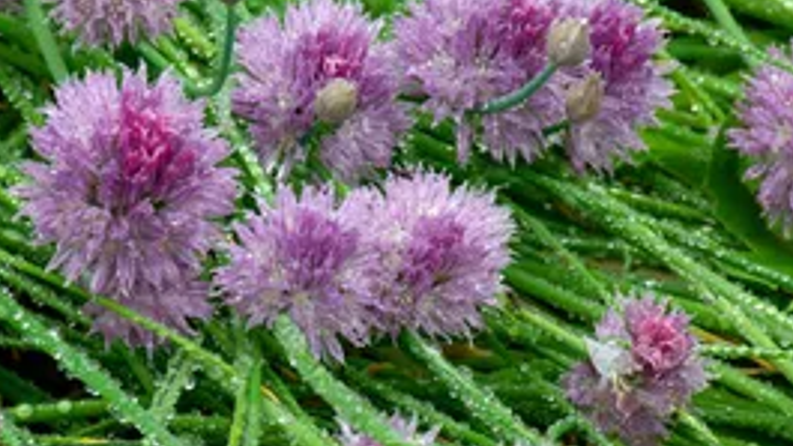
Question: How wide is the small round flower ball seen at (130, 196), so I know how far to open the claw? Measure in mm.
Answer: Approximately 30 mm

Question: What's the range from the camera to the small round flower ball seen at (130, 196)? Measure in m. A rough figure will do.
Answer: Approximately 0.41 m

